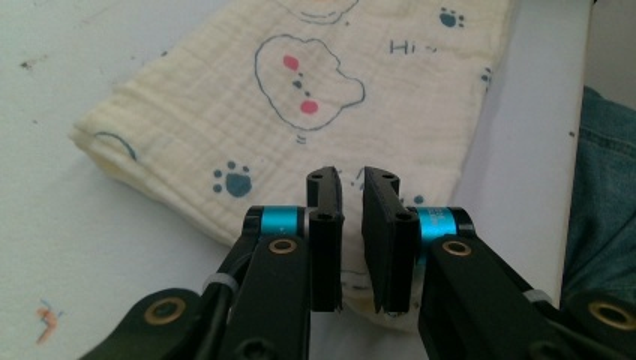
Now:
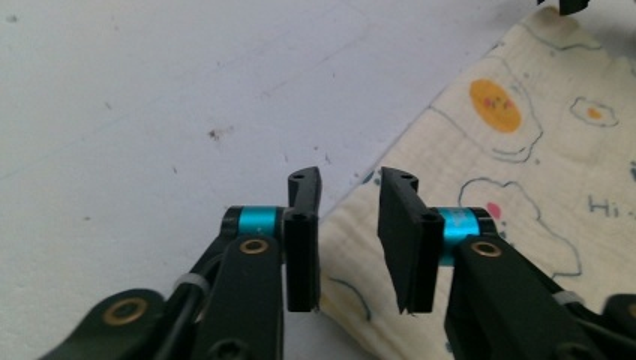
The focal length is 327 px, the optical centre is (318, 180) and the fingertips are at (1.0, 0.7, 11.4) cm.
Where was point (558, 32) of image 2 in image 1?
out of view
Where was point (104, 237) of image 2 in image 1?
out of view
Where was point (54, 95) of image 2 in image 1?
out of view
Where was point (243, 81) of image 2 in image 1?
[61, 14]
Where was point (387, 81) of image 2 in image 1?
out of view
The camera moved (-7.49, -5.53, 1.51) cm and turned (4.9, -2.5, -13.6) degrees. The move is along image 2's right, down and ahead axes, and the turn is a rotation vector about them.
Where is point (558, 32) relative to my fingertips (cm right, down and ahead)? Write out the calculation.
Match in image 1: out of view, so can't triangulate
Estimated depth ≈ 24.2 cm
Right of the camera ≈ 18.0 cm
Down from the camera ≈ -11.1 cm
From the fingertips = (right, down, depth) - fingertips = (18.0, -11.1, 24.2) - (1.0, 0.7, 11.4) = (17.0, -11.8, 12.8) cm
Between the fingers? no
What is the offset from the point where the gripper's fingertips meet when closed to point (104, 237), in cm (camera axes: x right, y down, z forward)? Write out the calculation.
Match in image 1: out of view, so can't triangulate
Estimated depth ≈ 12.8 cm
Right of the camera = (x - centre x) × depth / focal length = (104 - 318) × 12.8 / 327 = -8.4 cm
Down from the camera = (y - centre y) × depth / focal length = (237 - 180) × 12.8 / 327 = 2.2 cm
From the fingertips = (right, down, depth) - fingertips = (-8.4, 2.2, 12.8) - (1.0, 0.7, 11.4) = (-9.4, 1.5, 1.4) cm
Between the fingers? no
